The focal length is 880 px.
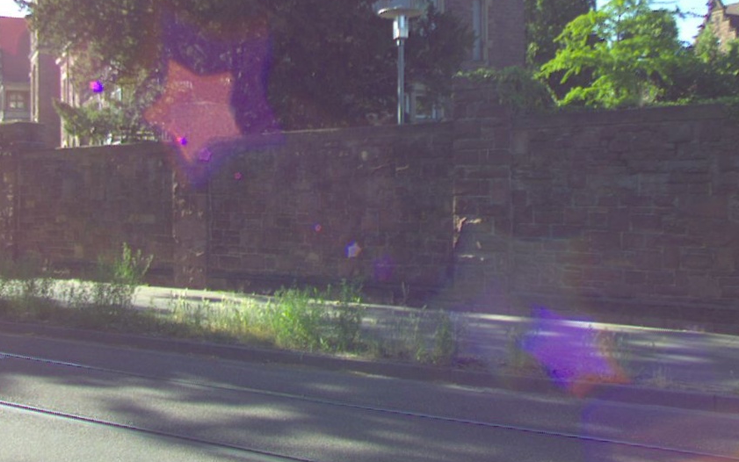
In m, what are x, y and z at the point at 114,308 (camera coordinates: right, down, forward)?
(-2.86, 0.85, 9.63)

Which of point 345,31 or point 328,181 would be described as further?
point 345,31

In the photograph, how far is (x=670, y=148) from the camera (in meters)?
9.62

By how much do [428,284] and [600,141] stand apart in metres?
2.69

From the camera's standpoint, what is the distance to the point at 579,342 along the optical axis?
869 cm

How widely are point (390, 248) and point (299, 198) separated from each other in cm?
159

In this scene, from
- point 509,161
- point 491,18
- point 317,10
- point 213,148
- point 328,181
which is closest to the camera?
point 509,161

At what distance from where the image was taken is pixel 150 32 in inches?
706

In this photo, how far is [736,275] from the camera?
9333mm

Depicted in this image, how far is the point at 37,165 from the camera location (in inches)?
598

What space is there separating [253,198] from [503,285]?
3.97 meters

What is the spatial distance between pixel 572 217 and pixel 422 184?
192 centimetres

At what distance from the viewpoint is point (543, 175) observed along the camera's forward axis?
10334 millimetres

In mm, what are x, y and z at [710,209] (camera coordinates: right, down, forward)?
(3443, -227, 9437)

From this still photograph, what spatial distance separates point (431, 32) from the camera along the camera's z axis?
19.8m

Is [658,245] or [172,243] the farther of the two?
[172,243]

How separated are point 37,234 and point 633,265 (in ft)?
33.8

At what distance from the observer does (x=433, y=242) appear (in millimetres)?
11089

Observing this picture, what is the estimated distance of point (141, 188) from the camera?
13852 mm

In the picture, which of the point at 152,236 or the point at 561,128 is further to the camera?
the point at 152,236

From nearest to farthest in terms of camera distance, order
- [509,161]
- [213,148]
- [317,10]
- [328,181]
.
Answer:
1. [509,161]
2. [328,181]
3. [213,148]
4. [317,10]

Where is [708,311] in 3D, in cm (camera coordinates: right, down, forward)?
(340, 77, 940)

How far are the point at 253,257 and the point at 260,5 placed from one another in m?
7.18
